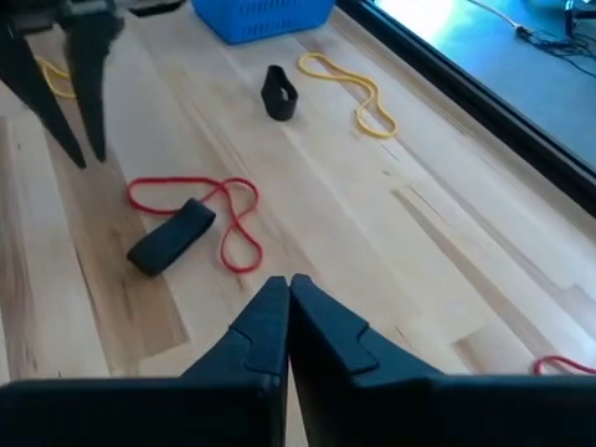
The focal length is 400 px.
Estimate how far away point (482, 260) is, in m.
0.273
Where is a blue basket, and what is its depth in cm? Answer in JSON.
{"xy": [243, 20], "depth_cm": 39.4}
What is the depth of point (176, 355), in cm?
21.2
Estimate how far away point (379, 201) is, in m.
0.297
